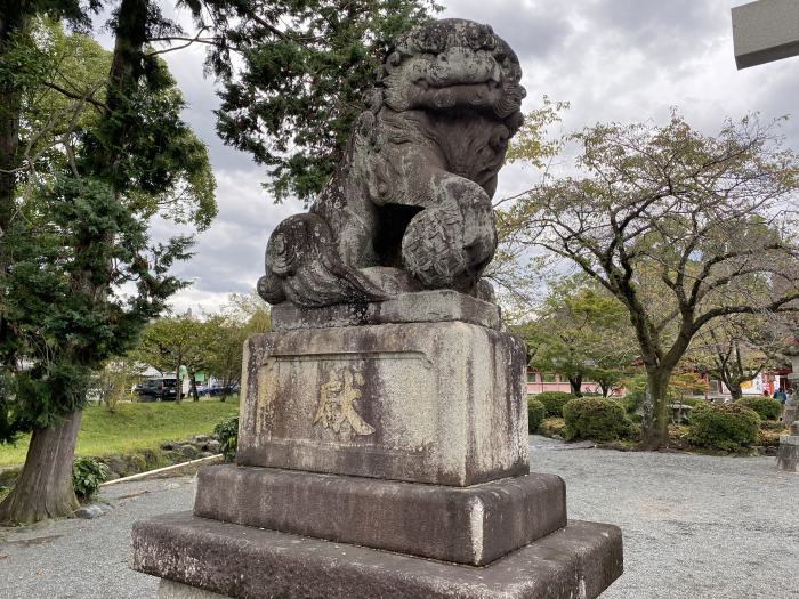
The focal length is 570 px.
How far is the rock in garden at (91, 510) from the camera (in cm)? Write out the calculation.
Edge pixels: (75, 515), (103, 510)
Actual span ≈ 37.5 cm
Apparent span = √((103 − 75)² + (515 − 510)²) = 28 px
Distance = focal length × actual span ÷ apparent span = 570 × 37.5 ÷ 28 = 763.4 cm
